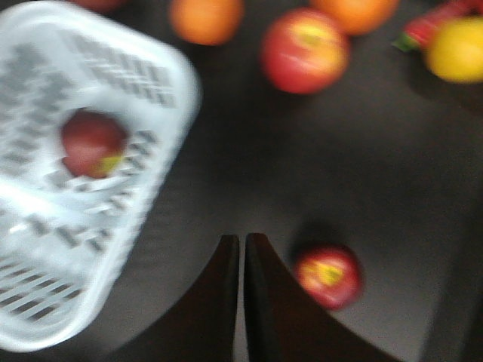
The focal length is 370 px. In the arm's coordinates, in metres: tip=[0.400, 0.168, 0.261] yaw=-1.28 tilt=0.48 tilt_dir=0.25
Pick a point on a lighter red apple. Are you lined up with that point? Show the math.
Lighter red apple: at (303, 49)
Spot straight below the gripper: (230, 224)
Gap right in the picture ≈ 0.068 m
Gap up in the picture ≈ 0.177 m
Picture right, in the arm's axes = (cos(yaw), sin(yaw)) = (cos(-1.28), sin(-1.28)) = (0.287, -0.958)
Picture up, in the arm's axes = (-sin(yaw), cos(yaw)) = (0.958, 0.287)
Move = gap right × picture right + gap up × picture up = 0.068 × (0.287, -0.958) + 0.177 × (0.958, 0.287) = (0.189, -0.014) m
Goal = tip + move = (0.400, 0.168) + (0.189, -0.014) = (0.589, 0.154) m
Distance to move = √(0.189² + (-0.014)²) = 0.190 m
Lined up (within 0.02 m)? 0.190 ≥ 0.02, so no
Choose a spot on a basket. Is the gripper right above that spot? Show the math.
Basket: at (162, 84)
Spot straight below the gripper: (230, 224)
Gap right in the picture ≈ -0.071 m
Gap up in the picture ≈ 0.137 m
Picture right, in the arm's axes = (cos(yaw), sin(yaw)) = (cos(-1.28), sin(-1.28)) = (0.287, -0.958)
Picture up, in the arm's axes = (-sin(yaw), cos(yaw)) = (0.958, 0.287)
Move = gap right × picture right + gap up × picture up = -0.071 × (0.287, -0.958) + 0.137 × (0.958, 0.287) = (0.111, 0.107) m
Goal = tip + move = (0.400, 0.168) + (0.111, 0.107) = (0.511, 0.275) m
Distance to move = √(0.111² + 0.107²) = 0.154 m
Lined up (within 0.02 m)? 0.154 ≥ 0.02, so no
